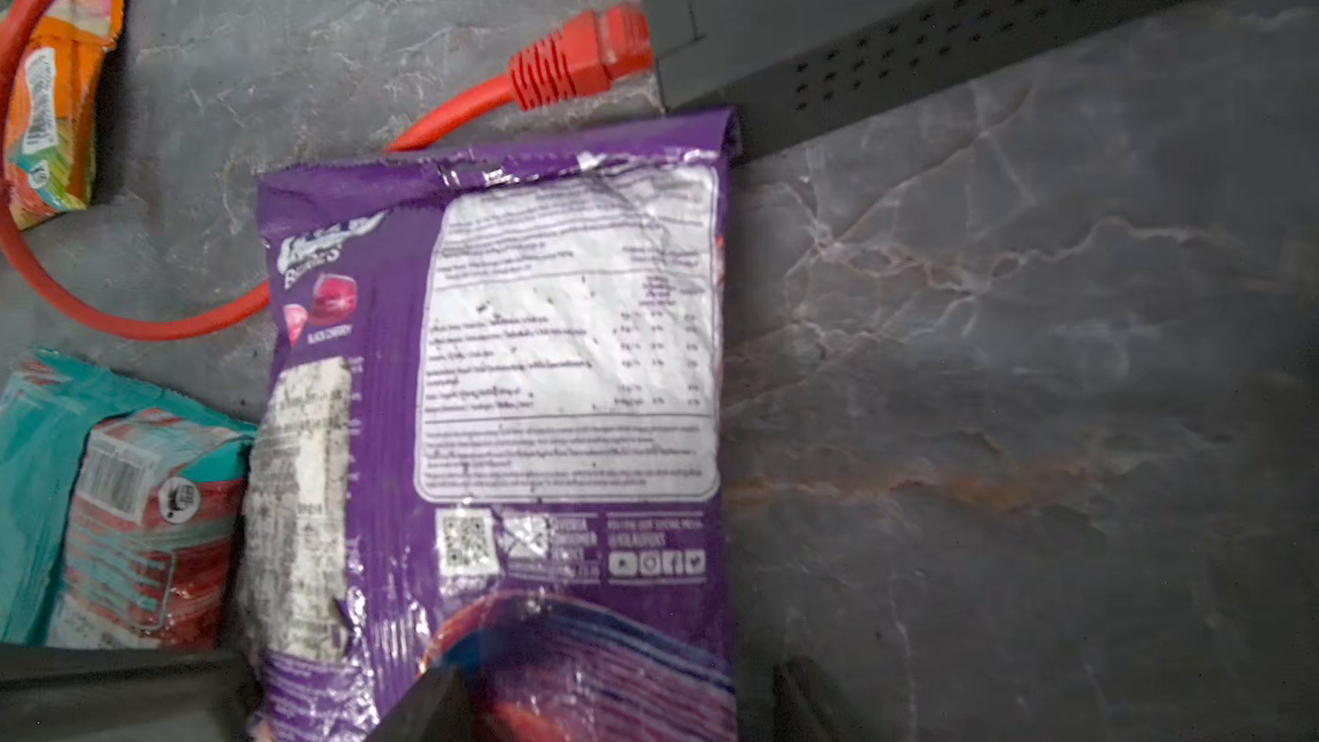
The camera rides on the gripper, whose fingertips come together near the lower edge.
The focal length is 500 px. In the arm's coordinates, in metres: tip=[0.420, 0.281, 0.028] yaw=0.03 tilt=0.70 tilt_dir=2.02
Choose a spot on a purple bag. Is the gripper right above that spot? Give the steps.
Purple bag: at (486, 511)
Spot straight below the gripper: (620, 704)
Gap right in the image ≈ -0.022 m
Gap up in the image ≈ 0.034 m
Image right, in the arm's axes = (cos(yaw), sin(yaw)) = (cos(0.03), sin(0.03)) = (1.000, 0.030)
Image up, in the arm's axes = (-sin(yaw), cos(yaw)) = (-0.030, 1.000)
Move = gap right * image right + gap up * image up = -0.022 * (1.000, 0.030) + 0.034 * (-0.030, 1.000) = (-0.023, 0.033) m
Target = tip + move = (0.420, 0.281) + (-0.023, 0.033) = (0.397, 0.314) m
Distance to move = sqrt((-0.023)^2 + 0.033^2) = 0.040 m
Lined up (within 0.02 m)? 0.040 >= 0.02, so no
